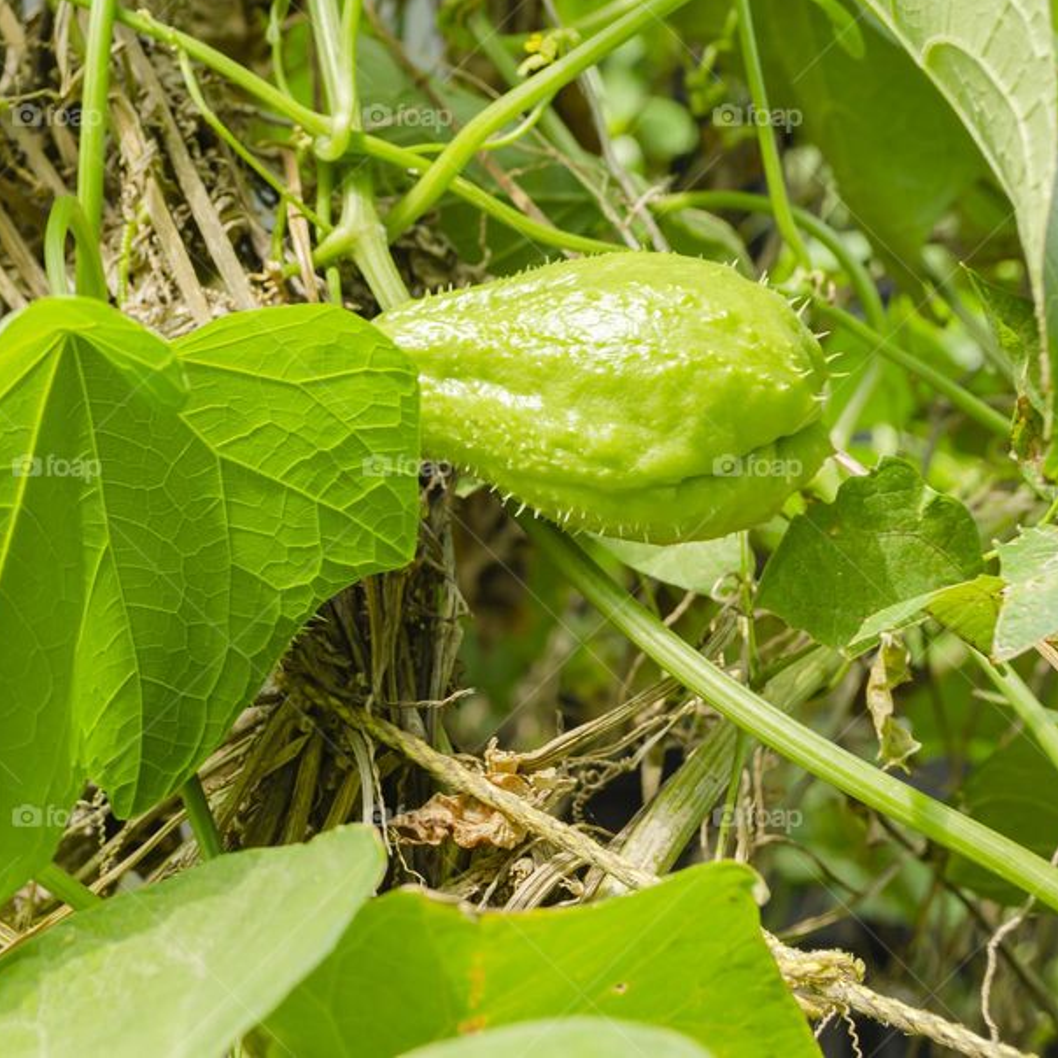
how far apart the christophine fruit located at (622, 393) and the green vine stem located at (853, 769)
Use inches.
approximately 4.6 in
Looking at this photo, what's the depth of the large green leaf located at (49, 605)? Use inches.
approximately 23.5 in
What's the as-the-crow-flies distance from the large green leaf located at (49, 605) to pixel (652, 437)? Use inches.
approximately 6.6 in
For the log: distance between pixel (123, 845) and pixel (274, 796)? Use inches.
approximately 2.0 in
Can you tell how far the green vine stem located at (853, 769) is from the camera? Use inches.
approximately 23.3 in
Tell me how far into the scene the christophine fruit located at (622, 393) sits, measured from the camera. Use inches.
approximately 23.6 in
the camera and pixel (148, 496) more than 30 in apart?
no
